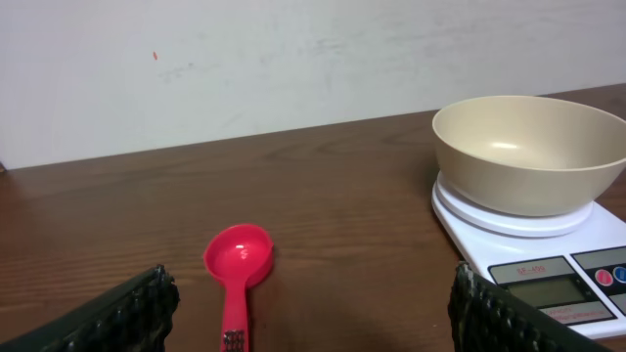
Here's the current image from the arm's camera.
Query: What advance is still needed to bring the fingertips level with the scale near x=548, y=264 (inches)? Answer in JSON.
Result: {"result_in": 5.2}
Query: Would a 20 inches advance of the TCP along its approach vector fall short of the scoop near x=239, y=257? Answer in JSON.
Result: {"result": false}
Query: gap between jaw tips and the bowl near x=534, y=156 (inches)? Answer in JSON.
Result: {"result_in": 14.5}
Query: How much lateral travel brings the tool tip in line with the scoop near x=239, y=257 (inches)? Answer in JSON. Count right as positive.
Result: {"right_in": -3.0}
